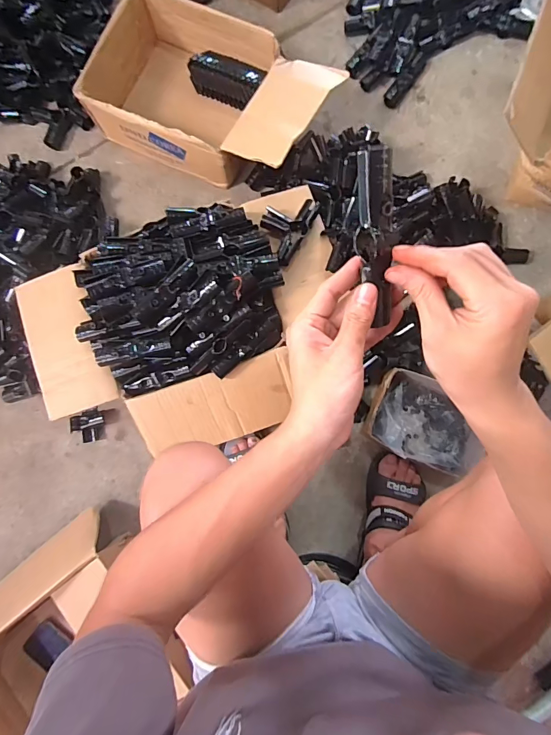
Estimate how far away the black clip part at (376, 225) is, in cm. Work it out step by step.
Endpoints: (374, 144), (373, 327)
True size ≈ 14.1 cm
Size in the image = √((374 − 373)² + (327 − 144)²) = 183 px
Focal length ≈ 400 px
Depth = focal length × true size / size in the image = 400 × 14.1 / 183 = 30.8 cm
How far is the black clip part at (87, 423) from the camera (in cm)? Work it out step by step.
Endpoints: (69, 425), (105, 425)
True size ≈ 7.5 cm
Size in the image = 105 − 69 = 36 px
Depth = focal length × true size / size in the image = 400 × 7.5 / 36 = 83.3 cm
